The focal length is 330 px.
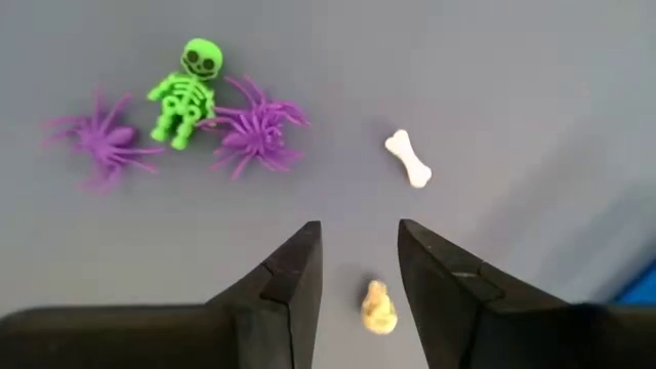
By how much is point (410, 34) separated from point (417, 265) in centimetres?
8.3

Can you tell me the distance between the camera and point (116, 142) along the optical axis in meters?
0.107

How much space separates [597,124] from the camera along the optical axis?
156 mm

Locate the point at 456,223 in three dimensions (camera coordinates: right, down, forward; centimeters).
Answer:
(5.9, 1.8, 15.5)

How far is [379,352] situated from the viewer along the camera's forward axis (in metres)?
0.171

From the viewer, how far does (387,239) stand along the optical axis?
0.149 meters

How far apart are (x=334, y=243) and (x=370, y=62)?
74mm

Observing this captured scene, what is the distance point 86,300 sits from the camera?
0.411ft

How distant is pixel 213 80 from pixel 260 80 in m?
0.015

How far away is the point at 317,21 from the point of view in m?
0.112

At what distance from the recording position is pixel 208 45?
98mm

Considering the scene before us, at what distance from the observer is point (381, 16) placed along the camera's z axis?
0.383 feet

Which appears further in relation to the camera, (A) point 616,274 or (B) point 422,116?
(A) point 616,274

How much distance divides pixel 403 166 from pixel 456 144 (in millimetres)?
25

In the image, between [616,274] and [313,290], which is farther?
[616,274]

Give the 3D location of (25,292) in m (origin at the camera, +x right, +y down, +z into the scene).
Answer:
(-0.109, 0.039, 0.119)

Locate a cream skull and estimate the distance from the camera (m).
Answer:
[378, 306], 0.148 m

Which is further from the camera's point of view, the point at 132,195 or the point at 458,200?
the point at 458,200
